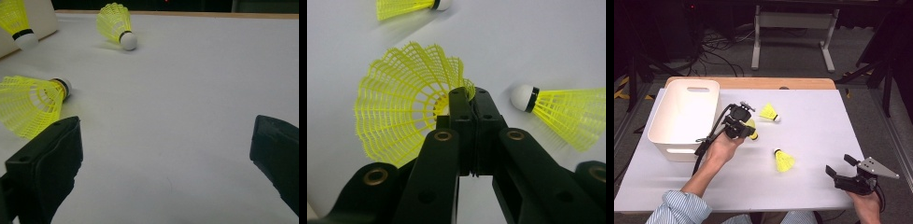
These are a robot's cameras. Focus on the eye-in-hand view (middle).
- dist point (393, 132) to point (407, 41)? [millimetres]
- About 111 mm.
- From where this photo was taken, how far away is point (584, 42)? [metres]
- Close to 0.254 m.
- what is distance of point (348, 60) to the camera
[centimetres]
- About 20.7 cm from the camera.
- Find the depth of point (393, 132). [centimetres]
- I'd estimate 16.2 cm.
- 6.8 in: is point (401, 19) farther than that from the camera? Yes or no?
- yes
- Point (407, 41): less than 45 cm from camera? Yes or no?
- yes
